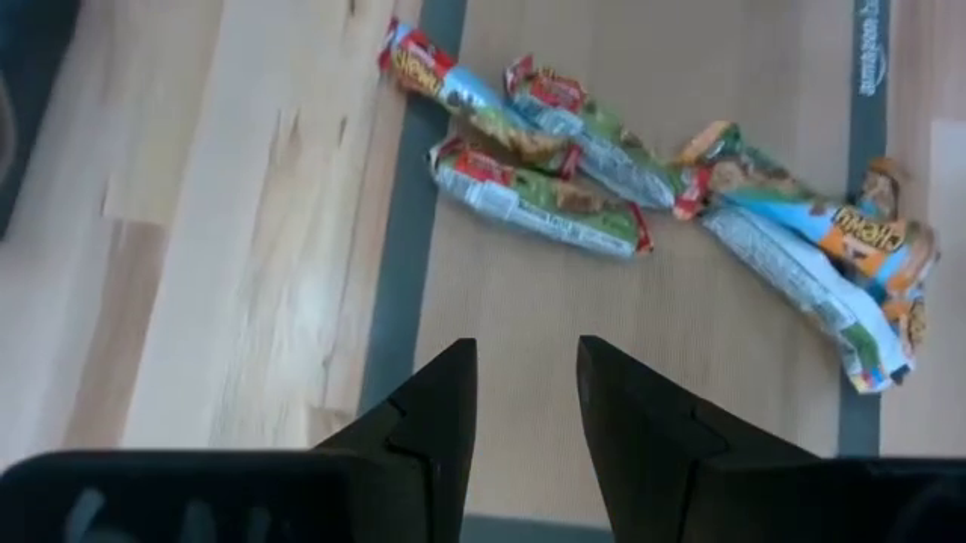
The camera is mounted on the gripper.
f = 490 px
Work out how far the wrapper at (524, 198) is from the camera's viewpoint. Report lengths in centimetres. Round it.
about 26 centimetres
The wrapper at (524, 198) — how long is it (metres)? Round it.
about 0.13 metres
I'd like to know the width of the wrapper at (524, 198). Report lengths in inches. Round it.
about 1 inch
